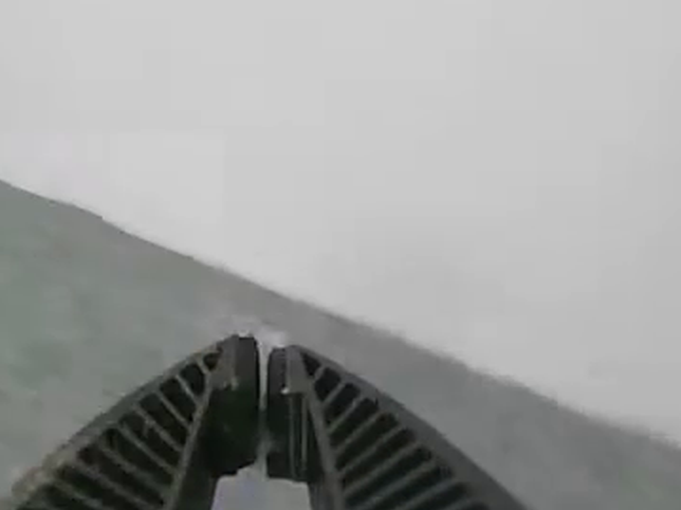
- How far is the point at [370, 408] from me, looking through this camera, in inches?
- 4.5 inches
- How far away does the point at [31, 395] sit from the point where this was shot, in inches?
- 16.9 inches
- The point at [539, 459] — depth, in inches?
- 17.7 inches
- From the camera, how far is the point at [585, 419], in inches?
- 18.9 inches
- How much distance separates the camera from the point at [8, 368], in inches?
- 17.4 inches
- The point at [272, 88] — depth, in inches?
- 20.7 inches
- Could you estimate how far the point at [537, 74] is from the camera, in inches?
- 18.1 inches
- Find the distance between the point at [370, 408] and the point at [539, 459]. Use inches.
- 14.2 inches
